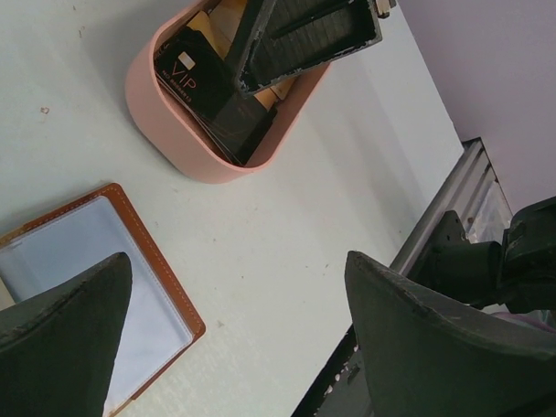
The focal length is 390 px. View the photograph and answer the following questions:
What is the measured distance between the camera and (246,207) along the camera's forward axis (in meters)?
0.286

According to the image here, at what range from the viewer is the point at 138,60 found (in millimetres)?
215

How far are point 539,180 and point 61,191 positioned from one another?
0.691 meters

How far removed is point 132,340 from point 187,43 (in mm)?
193

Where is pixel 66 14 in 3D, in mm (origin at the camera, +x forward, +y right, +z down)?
(220, -124, -114)

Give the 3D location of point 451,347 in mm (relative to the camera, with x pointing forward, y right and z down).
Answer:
(77, 33, 27)

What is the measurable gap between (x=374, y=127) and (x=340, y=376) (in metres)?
0.262

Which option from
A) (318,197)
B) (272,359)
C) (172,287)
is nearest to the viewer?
(172,287)

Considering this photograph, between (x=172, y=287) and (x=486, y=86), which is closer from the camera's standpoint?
(x=172, y=287)

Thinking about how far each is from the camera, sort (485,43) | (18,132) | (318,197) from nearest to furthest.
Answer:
(18,132) → (318,197) → (485,43)

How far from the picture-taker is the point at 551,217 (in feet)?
1.212

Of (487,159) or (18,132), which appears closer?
(18,132)

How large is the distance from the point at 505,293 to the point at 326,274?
0.560ft

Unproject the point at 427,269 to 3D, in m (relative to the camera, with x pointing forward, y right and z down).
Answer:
(0.426, 0.155, 0.064)

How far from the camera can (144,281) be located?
0.675ft

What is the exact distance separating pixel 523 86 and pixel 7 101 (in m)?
0.649

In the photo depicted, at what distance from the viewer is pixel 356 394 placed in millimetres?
321

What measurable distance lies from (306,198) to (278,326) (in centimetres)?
11.0

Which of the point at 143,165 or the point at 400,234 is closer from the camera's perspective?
the point at 143,165

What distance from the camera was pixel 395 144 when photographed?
468 mm

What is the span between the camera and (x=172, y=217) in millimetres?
240

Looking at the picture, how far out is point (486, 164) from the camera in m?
0.656

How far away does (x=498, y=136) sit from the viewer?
25.53 inches
